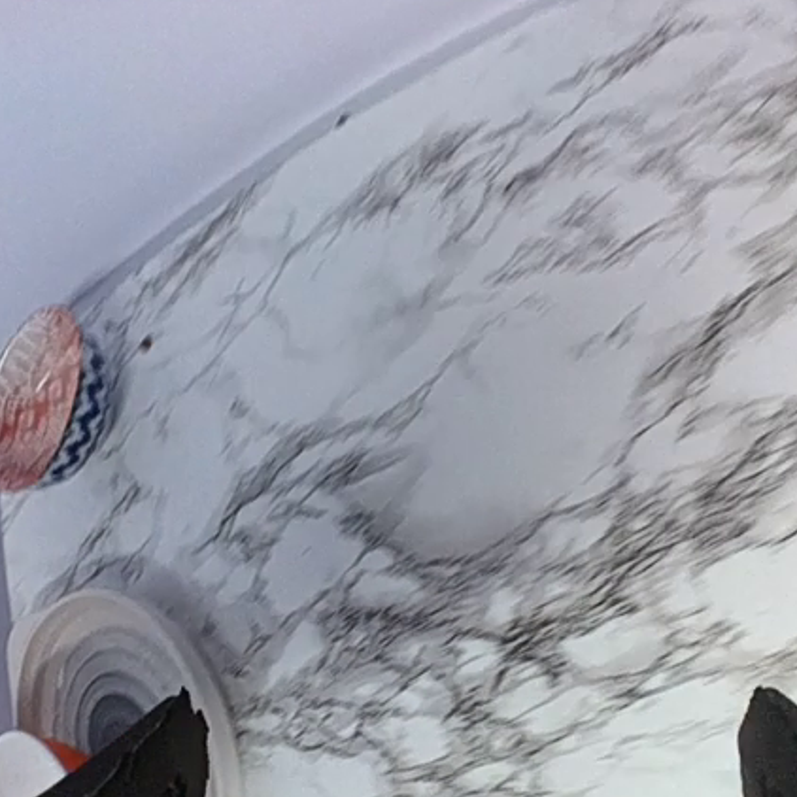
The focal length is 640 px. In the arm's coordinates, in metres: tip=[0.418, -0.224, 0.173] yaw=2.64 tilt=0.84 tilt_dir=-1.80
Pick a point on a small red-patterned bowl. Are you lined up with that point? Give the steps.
Small red-patterned bowl: at (48, 390)
Spot straight below the gripper: (588, 678)
Gap right in the image ≈ -0.319 m
Gap up in the image ≈ 0.158 m
Image right, in the arm's axes = (cos(yaw), sin(yaw)) = (cos(2.64), sin(2.64)) = (-0.877, 0.481)
Image up, in the arm's axes = (-sin(yaw), cos(yaw)) = (-0.481, -0.877)
Move = gap right * image right + gap up * image up = -0.319 * (-0.877, 0.481) + 0.158 * (-0.481, -0.877) = (0.204, -0.292) m
Target = tip + move = (0.418, -0.224) + (0.204, -0.292) = (0.622, -0.516) m
Distance to move = sqrt(0.204^2 + (-0.292)^2) = 0.356 m
Lined up (within 0.02 m)? 0.356 >= 0.02, so no
